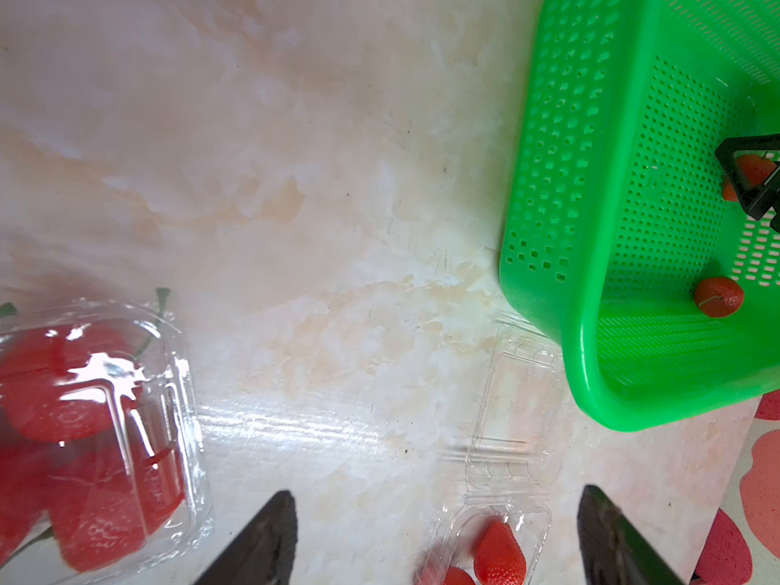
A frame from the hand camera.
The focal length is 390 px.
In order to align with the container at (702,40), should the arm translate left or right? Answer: Measured against the claw, the container at (702,40) lies right.
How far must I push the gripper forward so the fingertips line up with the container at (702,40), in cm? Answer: Along where the gripper points, the separation between its tips and the container at (702,40) is 26.8 cm.
